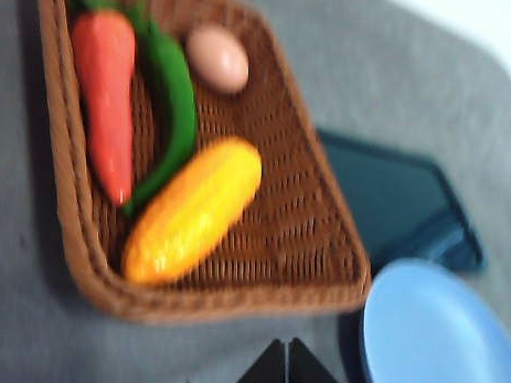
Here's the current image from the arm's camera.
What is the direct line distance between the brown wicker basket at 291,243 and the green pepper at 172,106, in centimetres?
I'd say 13.0 centimetres.

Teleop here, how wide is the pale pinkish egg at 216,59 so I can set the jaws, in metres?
Probably around 0.063 metres.

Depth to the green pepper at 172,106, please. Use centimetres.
35.5 centimetres, roughly.

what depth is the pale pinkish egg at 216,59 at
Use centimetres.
About 41.4 centimetres.

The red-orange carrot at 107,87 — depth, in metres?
Close to 0.319 metres.

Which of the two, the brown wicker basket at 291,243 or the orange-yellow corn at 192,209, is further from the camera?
Farther: the brown wicker basket

